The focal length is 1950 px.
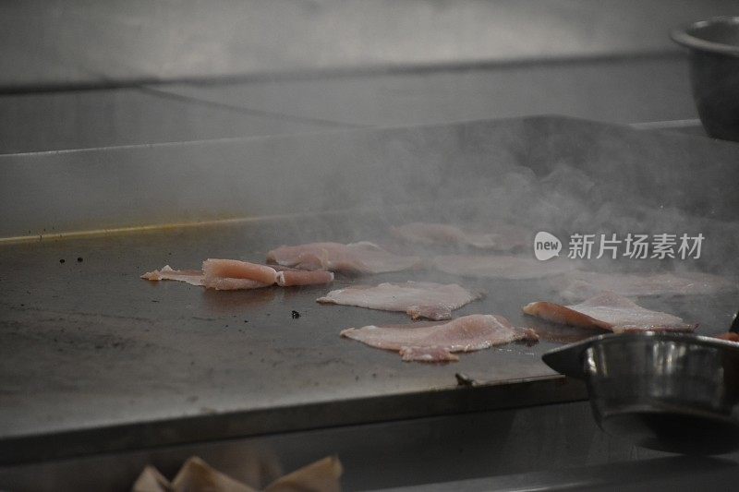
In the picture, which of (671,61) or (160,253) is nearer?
(160,253)

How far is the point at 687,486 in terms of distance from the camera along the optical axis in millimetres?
3596

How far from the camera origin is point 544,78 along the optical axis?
26.9ft

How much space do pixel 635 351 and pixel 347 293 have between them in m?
1.62

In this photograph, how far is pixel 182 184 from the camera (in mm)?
6027

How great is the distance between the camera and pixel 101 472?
3.35 meters

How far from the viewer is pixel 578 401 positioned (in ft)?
12.6

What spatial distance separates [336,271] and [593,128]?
1436 millimetres

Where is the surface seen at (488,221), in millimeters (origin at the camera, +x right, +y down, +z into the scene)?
(376, -79, 6160)

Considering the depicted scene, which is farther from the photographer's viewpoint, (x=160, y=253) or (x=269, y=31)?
(x=269, y=31)

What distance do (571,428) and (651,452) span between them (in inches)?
7.8

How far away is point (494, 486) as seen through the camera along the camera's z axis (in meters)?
3.50

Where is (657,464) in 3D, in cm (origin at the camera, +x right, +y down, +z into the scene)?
(54, 41, 365)

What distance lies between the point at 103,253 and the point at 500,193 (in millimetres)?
1482

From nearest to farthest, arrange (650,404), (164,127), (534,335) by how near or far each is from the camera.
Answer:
(650,404) → (534,335) → (164,127)

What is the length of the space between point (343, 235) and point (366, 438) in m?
2.32

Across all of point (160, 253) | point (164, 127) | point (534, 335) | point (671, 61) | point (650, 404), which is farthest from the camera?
point (671, 61)

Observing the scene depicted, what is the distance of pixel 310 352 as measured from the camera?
13.6 ft

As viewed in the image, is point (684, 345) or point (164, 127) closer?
point (684, 345)

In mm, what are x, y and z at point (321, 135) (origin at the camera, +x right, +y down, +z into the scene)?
(-156, -356, 6242)

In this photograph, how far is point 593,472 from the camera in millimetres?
3602

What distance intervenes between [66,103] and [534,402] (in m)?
3.26

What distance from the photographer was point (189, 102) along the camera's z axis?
706cm
